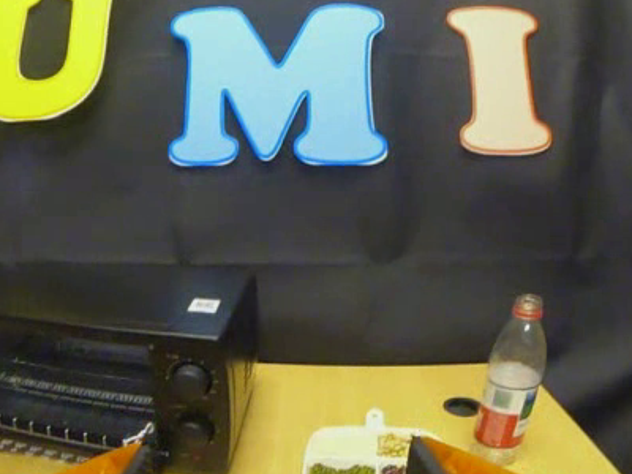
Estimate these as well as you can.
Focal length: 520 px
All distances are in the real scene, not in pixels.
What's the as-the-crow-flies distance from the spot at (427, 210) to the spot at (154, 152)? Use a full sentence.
The vector from the spot at (427, 210) to the spot at (154, 152) has a length of 42.6cm.
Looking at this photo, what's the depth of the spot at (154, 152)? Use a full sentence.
Seen from the camera, the spot at (154, 152) lies at a depth of 73.9cm.
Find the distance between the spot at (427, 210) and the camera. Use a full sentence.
The distance between the lens and the spot at (427, 210) is 75.8cm.
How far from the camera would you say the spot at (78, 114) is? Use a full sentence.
The z-distance from the camera to the spot at (78, 114) is 72.5cm.
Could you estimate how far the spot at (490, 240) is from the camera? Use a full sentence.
The distance from the camera to the spot at (490, 240) is 76.4cm.
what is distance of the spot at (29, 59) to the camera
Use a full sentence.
Along the camera's viewing axis, the spot at (29, 59) is 71.8cm out.
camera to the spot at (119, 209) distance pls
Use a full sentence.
The distance from the camera to the spot at (119, 209) is 74.3cm.
